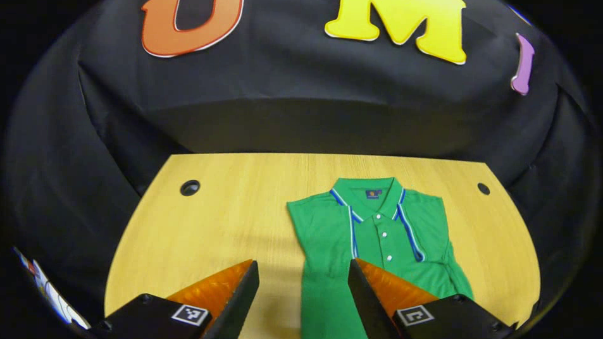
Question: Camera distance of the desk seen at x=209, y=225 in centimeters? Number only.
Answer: 35.5

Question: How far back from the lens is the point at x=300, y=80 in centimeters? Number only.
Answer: 38.0

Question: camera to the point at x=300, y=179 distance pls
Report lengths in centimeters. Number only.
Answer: 46.8

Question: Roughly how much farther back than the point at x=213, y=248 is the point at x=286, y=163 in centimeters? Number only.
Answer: 20.1

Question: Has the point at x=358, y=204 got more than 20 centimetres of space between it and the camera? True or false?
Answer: True

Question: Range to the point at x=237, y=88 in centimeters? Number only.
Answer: 38.3

